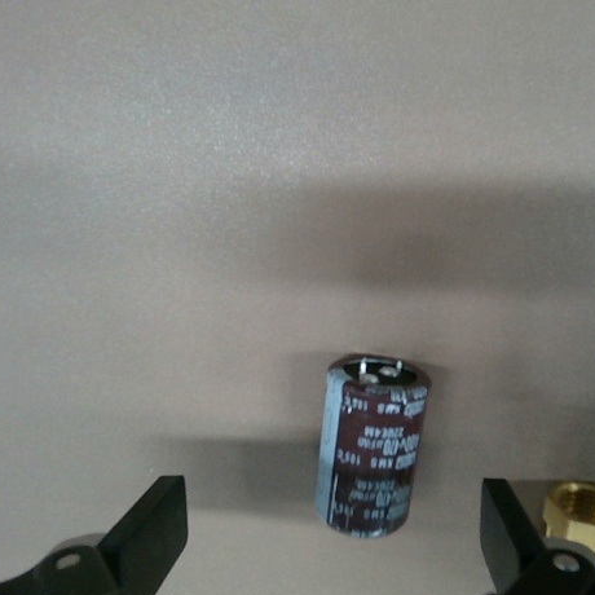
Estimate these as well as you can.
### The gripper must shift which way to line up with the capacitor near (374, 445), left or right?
The answer is right.

